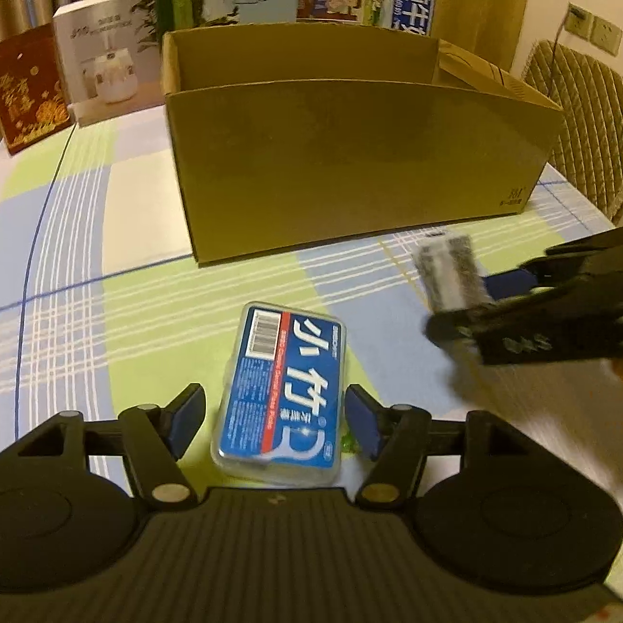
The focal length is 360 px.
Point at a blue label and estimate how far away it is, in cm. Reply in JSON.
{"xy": [281, 416], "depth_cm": 12.8}
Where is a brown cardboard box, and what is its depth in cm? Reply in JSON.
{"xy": [308, 132], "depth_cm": 18.5}
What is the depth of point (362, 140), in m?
0.196
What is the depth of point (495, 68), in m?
0.261
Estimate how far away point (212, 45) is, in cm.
28.5
